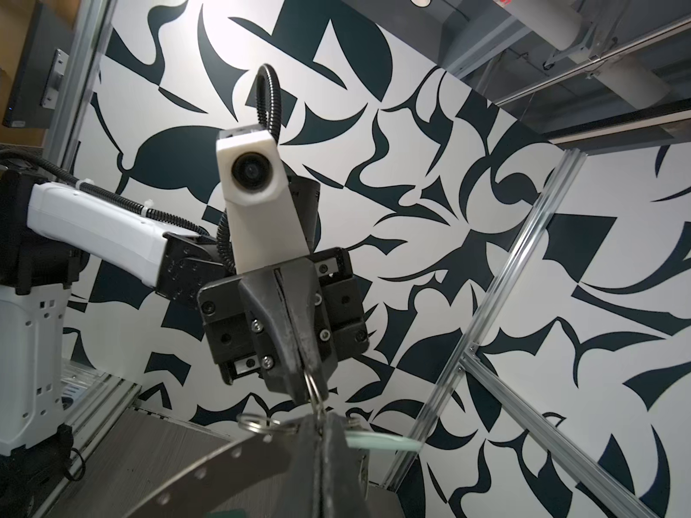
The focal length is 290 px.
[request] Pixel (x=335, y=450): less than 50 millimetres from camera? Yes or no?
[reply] no
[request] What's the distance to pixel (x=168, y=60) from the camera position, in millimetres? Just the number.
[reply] 575
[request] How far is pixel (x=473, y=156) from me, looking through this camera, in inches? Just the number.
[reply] 28.3
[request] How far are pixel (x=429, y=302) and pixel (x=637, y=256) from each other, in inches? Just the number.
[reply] 15.0
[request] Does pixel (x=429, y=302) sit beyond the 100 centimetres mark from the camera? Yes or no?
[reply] no
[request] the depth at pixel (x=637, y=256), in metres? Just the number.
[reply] 0.554
